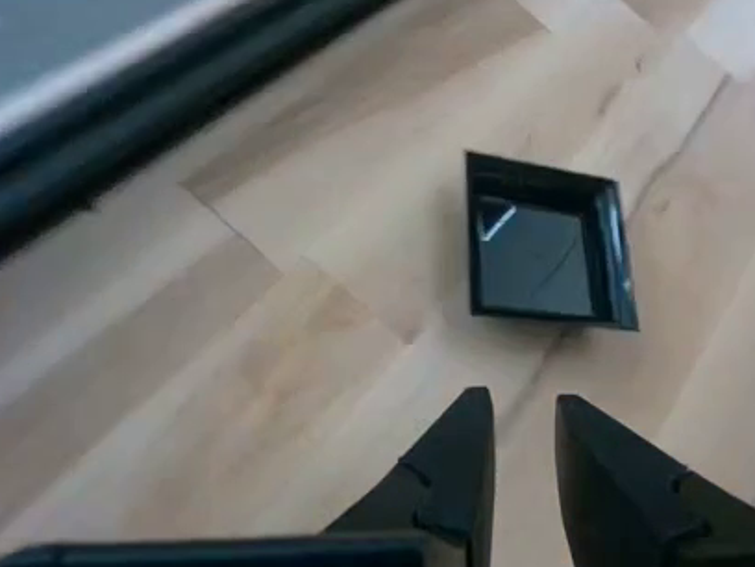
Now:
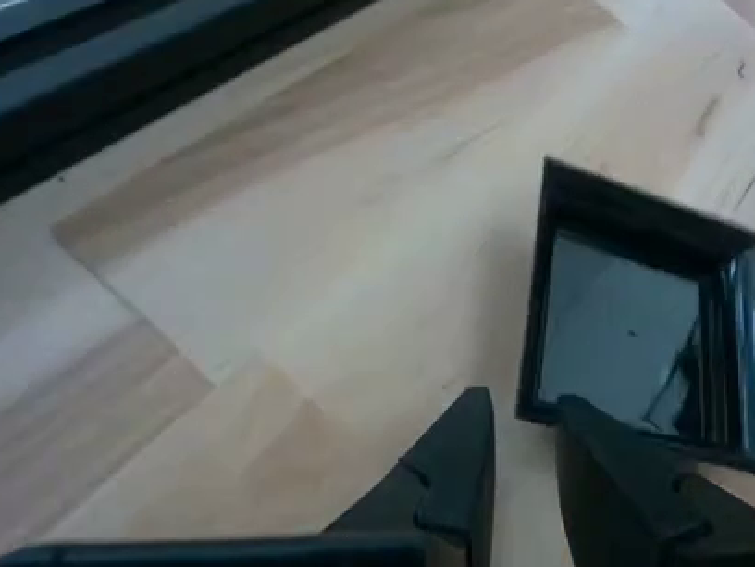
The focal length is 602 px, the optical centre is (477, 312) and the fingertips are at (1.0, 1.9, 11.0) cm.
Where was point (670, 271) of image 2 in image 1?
[559, 211]
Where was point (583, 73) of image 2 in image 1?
[518, 70]
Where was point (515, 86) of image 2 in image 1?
[468, 81]
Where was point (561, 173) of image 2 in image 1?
[478, 157]
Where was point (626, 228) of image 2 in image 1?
[528, 186]
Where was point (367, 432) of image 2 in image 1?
[372, 305]
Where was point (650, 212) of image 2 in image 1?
[543, 176]
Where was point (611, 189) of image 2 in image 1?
[513, 165]
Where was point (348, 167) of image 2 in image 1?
[357, 140]
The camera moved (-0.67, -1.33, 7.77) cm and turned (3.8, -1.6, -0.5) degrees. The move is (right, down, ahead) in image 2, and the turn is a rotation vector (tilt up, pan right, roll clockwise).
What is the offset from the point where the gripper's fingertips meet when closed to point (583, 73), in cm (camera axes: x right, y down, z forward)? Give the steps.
Same point in image 1: (518, 70)
Lens distortion: small
Without the rotation = (518, 70) rotated by (-3.8, 1.6, 0.5) degrees = (536, 115)
Parallax in x = 536 − 583 = -47 px
Pixels from centre = 536 − 477 = 59 px
Depth = (focal length × move right − pixels from centre × move ahead) ÷ parallax = (602 × (-0.67) − 59 × 7.77) ÷ (-47) = (-403.34 − 458.43) ÷ (-47) = -861.77 ÷ (-47) = 18.3 cm
Right of the camera = (x − centre x) × depth ÷ focal length = (583 − 477) × 18.3 ÷ 602 = 3.2 cm
Down from the camera = (y − centre y) × depth ÷ focal length = (73 − 312) × 18.3 ÷ 602 = -7.3 cm
From the fingertips = (right, down, depth) − fingertips = (3.2, -7.3, 18.3) − (1.0, 1.9, 11.0) = (2.2, -9.2, 7.3) cm
Would closing now pinch that exact spot? no
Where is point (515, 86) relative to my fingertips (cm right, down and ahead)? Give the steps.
Same point in image 1: (468, 81)
Lens distortion: small
Without the rotation = (468, 81) rotated by (-3.8, 1.6, 0.5) degrees = (487, 126)
Parallax in y = 126 − 86 = 40 px
Pixels from centre = 126 − 312 = -186 px
Depth = (focal length × move down − pixels from centre × move ahead) ÷ parallax = (602 × (-1.33) − (-186) × 7.77) ÷ 40 = (-800.66 − (-1445.22)) ÷ 40 = 644.56 ÷ 40 = 16.1 cm
Right of the camera = (x − centre x) × depth ÷ focal length = (515 − 477) × 16.1 ÷ 602 = 1.0 cm
Down from the camera = (y − centre y) × depth ÷ focal length = (86 − 312) × 16.1 ÷ 602 = -6.0 cm
From the fingertips = (right, down, depth) − fingertips = (1.0, -6.0, 16.1) − (1.0, 1.9, 11.0) = (0.0, -7.9, 5.1) cm
Would closing now pinch that exact spot? no
